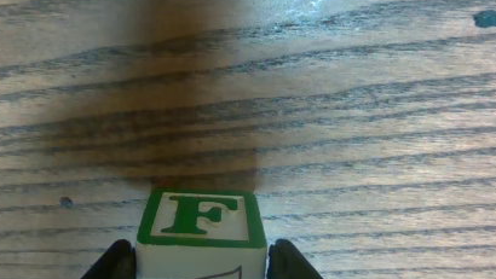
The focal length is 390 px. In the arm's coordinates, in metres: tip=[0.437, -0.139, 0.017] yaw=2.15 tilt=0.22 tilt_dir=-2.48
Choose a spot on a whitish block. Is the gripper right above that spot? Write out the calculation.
Whitish block: pixel (201, 248)
Going straight down, the gripper lands at: (192, 261)
Error right in the image ≈ 0.002 m
Error up in the image ≈ 0.009 m
Image right, in the arm's axes = (cos(yaw), sin(yaw)) = (cos(2.15), sin(2.15)) = (-0.547, 0.837)
Image up, in the arm's axes = (-sin(yaw), cos(yaw)) = (-0.837, -0.547)
Move = error right * image right + error up * image up = 0.002 * (-0.547, 0.837) + 0.009 * (-0.837, -0.547) = (-0.009, -0.003) m
Goal = tip + move = (0.437, -0.139) + (-0.009, -0.003) = (0.428, -0.142) m
Length of the move = sqrt((-0.009)^2 + (-0.003)^2) = 0.009 m
Lined up (within 0.02 m)? 0.009 < 0.02, so yes
